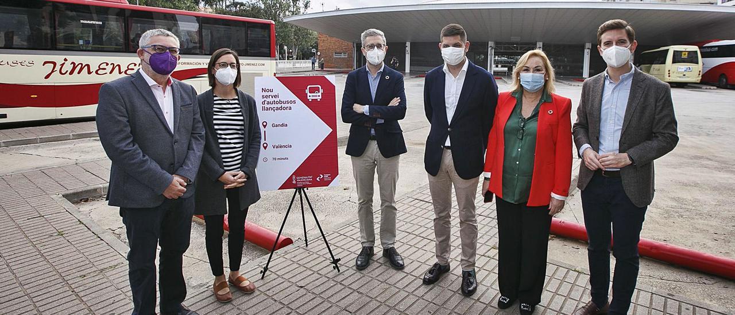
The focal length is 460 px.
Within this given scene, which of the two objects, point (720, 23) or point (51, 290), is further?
point (720, 23)

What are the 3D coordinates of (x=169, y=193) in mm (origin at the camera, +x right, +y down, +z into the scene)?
(-1238, 224, 2852)

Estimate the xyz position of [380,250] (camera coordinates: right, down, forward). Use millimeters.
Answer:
(127, 918, 4496)

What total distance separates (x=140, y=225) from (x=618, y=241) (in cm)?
309

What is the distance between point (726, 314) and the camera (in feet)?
10.9

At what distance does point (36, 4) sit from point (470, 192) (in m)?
12.2

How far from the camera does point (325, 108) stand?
410 cm

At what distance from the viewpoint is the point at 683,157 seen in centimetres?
928

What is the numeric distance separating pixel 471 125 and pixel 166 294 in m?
2.55

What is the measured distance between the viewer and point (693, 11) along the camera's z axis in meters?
30.9

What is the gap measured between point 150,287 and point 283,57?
7158 cm

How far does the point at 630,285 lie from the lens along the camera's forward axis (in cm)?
305

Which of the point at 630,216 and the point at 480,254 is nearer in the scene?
the point at 630,216

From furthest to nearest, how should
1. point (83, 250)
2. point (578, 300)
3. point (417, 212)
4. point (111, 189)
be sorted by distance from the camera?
point (417, 212) > point (83, 250) > point (578, 300) > point (111, 189)

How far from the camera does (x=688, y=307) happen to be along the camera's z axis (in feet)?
11.1

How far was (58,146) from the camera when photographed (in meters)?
9.91

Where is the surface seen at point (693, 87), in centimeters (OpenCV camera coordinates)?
(2152, -464, 3012)

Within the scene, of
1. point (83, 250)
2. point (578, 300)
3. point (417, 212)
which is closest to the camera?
point (578, 300)

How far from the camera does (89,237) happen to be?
4723 millimetres

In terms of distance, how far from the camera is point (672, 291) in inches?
148

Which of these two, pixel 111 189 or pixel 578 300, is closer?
pixel 111 189

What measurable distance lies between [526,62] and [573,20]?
116 feet

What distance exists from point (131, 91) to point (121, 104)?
12cm
